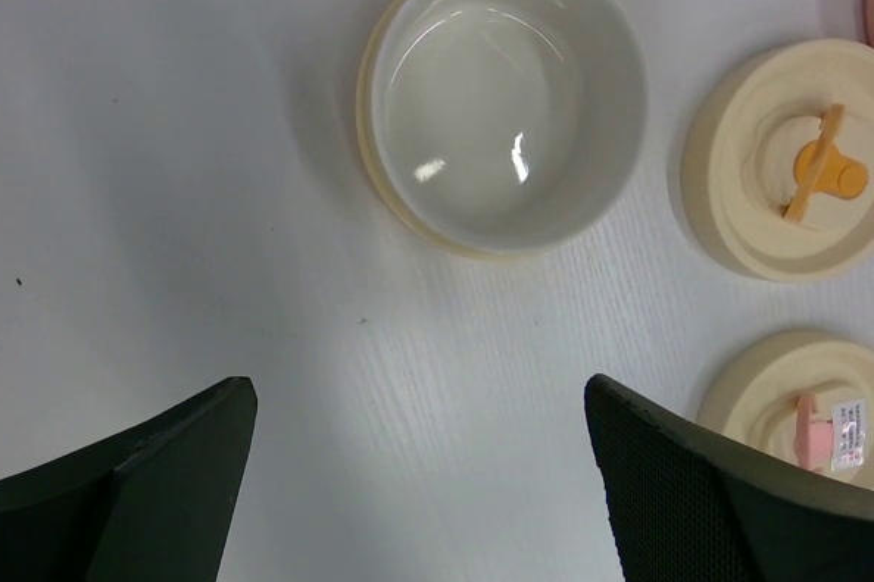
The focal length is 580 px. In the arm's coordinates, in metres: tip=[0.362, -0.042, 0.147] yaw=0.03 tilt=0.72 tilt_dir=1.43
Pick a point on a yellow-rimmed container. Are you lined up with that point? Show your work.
Yellow-rimmed container: at (499, 103)
Going straight down, the gripper lands at: (378, 314)
Offset right in the picture: about 0.054 m
Offset up in the picture: about 0.095 m
Picture right, in the arm's axes = (cos(yaw), sin(yaw)) = (cos(0.03), sin(0.03)) = (1.000, 0.030)
Picture up, in the arm's axes = (-sin(yaw), cos(yaw)) = (-0.030, 1.000)
Move = offset right * picture right + offset up * picture up = 0.054 * (1.000, 0.030) + 0.095 * (-0.030, 1.000) = (0.051, 0.097) m
Target = tip + move = (0.362, -0.042) + (0.051, 0.097) = (0.413, 0.055) m
Distance to move = sqrt(0.051^2 + 0.097^2) = 0.110 m
Lined up (within 0.02 m)? 0.110 >= 0.02, so no
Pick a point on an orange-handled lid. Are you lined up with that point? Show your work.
Orange-handled lid: at (786, 184)
Going straight down, the gripper lands at: (378, 314)
Offset right in the picture: about 0.197 m
Offset up in the picture: about 0.061 m
Picture right, in the arm's axes = (cos(yaw), sin(yaw)) = (cos(0.03), sin(0.03)) = (1.000, 0.030)
Picture up, in the arm's axes = (-sin(yaw), cos(yaw)) = (-0.030, 1.000)
Move = offset right * picture right + offset up * picture up = 0.197 * (1.000, 0.030) + 0.061 * (-0.030, 1.000) = (0.195, 0.067) m
Target = tip + move = (0.362, -0.042) + (0.195, 0.067) = (0.557, 0.025) m
Distance to move = sqrt(0.195^2 + 0.067^2) = 0.206 m
Lined up (within 0.02 m)? 0.206 >= 0.02, so no
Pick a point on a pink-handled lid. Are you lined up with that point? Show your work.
Pink-handled lid: at (801, 404)
Going straight down, the gripper lands at: (378, 314)
Offset right in the picture: about 0.222 m
Offset up in the picture: about -0.053 m
Picture right, in the arm's axes = (cos(yaw), sin(yaw)) = (cos(0.03), sin(0.03)) = (1.000, 0.030)
Picture up, in the arm's axes = (-sin(yaw), cos(yaw)) = (-0.030, 1.000)
Move = offset right * picture right + offset up * picture up = 0.222 * (1.000, 0.030) + (-0.053) * (-0.030, 1.000) = (0.224, -0.046) m
Target = tip + move = (0.362, -0.042) + (0.224, -0.046) = (0.586, -0.088) m
Distance to move = sqrt(0.224^2 + (-0.046)^2) = 0.229 m
Lined up (within 0.02 m)? 0.229 >= 0.02, so no
